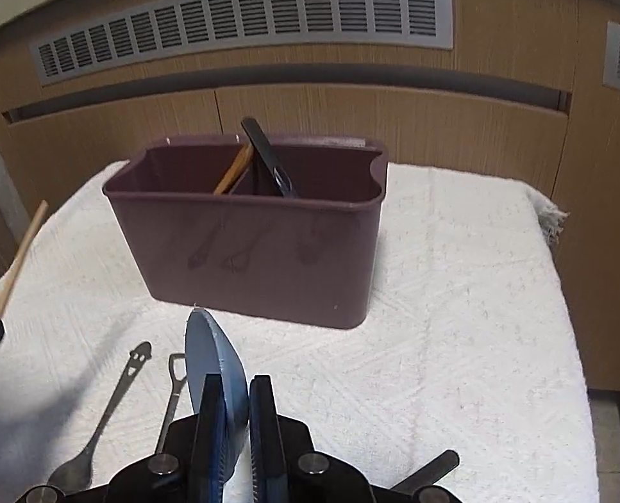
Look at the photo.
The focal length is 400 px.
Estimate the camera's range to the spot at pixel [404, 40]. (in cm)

roughly 38.2 centimeters

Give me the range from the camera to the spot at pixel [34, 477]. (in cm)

roughly 17.7 centimeters

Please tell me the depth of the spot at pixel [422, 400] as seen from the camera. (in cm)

roughly 23.0 centimeters

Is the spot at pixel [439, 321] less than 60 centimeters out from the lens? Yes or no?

yes

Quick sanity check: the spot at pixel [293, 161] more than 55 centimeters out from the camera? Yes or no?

no

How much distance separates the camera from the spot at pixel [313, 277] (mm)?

roughly 250 millimeters

